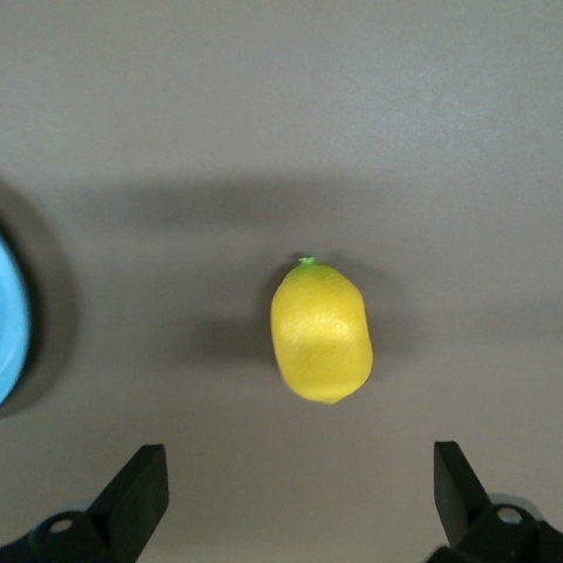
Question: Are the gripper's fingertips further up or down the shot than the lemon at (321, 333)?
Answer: Down.

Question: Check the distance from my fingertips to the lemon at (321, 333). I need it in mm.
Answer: About 98 mm.

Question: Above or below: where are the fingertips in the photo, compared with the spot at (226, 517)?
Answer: Above.

